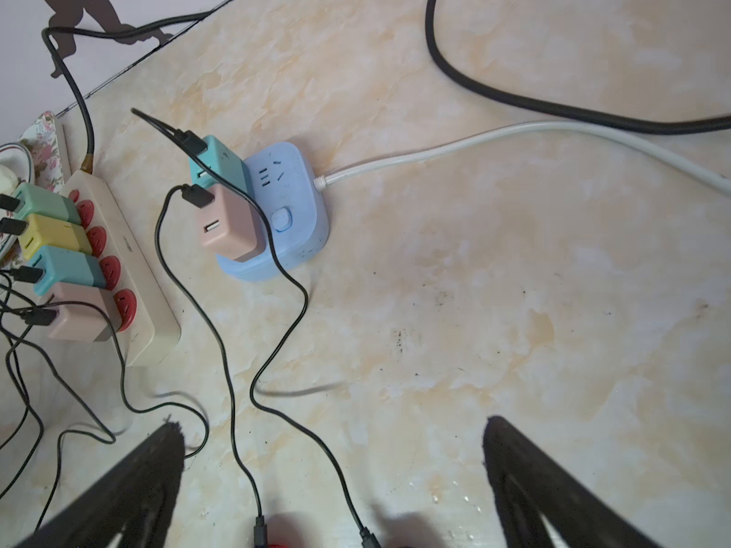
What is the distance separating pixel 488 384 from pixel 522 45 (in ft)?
0.801

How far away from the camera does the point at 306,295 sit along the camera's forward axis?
0.247 metres

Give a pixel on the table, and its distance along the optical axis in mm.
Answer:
[523, 308], 215 mm

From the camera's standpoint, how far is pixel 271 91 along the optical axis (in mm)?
316

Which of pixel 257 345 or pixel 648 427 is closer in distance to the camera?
pixel 648 427

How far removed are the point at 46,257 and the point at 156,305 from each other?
93 millimetres

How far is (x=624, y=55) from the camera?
0.764 feet

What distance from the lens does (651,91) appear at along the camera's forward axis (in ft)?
0.733

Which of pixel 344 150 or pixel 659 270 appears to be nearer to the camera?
pixel 659 270

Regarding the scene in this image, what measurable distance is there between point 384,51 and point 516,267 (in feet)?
0.722

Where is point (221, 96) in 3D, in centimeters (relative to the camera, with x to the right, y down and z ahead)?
(-16.8, -19.2, 33.5)

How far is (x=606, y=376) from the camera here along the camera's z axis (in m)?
0.197

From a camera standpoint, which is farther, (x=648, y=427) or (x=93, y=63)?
(x=93, y=63)

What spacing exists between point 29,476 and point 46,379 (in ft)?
0.294

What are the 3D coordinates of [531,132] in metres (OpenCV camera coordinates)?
(0.120, -0.097, 0.237)

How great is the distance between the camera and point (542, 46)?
0.819ft

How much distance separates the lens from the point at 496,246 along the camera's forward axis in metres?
0.227

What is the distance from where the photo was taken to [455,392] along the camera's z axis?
0.214 m
